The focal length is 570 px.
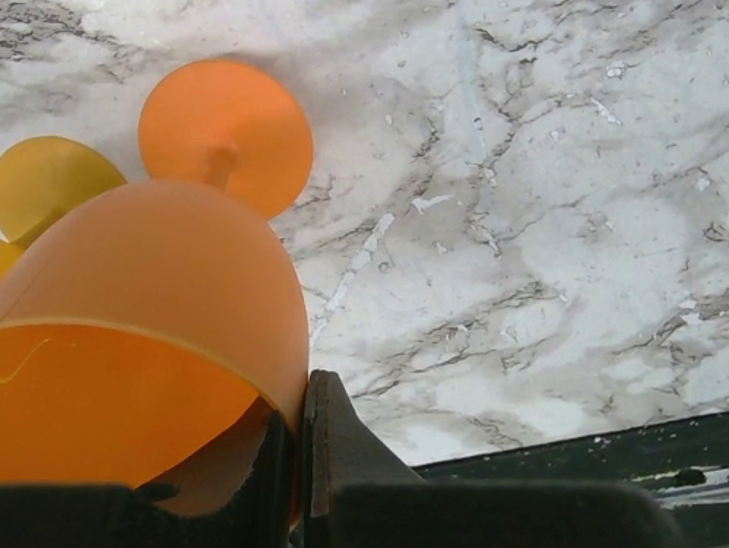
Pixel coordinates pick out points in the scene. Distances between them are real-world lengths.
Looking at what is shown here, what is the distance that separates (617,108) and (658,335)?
13.1 cm

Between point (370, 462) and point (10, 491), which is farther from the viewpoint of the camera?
point (370, 462)

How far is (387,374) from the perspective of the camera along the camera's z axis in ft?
1.09

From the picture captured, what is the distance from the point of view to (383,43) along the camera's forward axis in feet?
0.82

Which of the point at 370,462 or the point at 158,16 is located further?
the point at 158,16

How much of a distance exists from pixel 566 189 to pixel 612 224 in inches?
1.26

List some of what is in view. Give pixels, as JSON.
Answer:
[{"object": "orange translucent plastic wine glass", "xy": [136, 333]}]

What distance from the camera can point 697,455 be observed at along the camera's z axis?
1.197 ft

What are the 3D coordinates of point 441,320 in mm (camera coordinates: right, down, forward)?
(42, 26, 315)

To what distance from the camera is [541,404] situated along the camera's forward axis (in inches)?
13.51

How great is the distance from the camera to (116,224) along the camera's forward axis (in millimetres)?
120

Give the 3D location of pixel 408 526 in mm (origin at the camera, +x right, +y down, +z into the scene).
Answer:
(2, 14, 32)

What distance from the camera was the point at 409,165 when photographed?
27.4cm

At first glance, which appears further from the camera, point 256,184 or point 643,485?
point 643,485

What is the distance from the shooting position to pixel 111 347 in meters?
0.16

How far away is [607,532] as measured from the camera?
0.03m

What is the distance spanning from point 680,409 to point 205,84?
12.54 inches

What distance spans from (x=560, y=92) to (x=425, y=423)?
19.8cm
